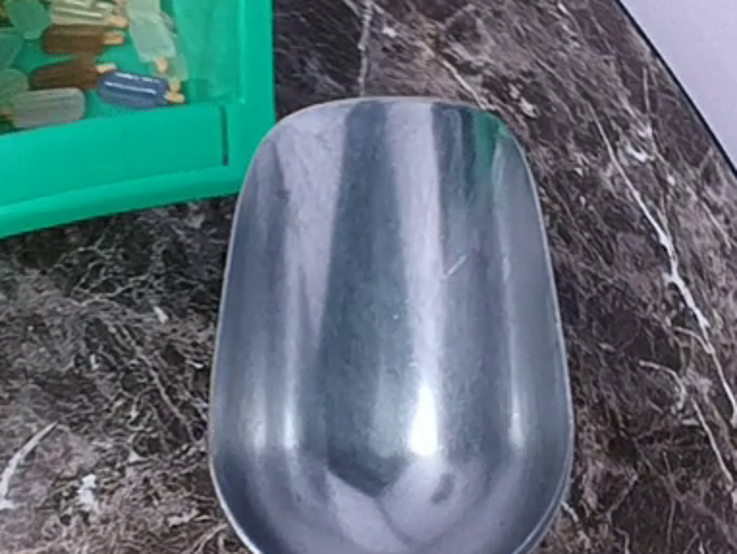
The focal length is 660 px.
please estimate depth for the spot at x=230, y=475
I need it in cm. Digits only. 9.4
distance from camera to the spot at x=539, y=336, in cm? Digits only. 10.9
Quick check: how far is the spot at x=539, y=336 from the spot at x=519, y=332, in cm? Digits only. 0.3
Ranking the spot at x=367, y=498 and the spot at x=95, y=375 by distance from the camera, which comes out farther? spot at x=95, y=375
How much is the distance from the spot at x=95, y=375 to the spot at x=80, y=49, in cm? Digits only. 15.1
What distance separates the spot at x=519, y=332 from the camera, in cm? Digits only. 11.0
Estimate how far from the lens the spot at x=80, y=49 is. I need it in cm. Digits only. 23.7
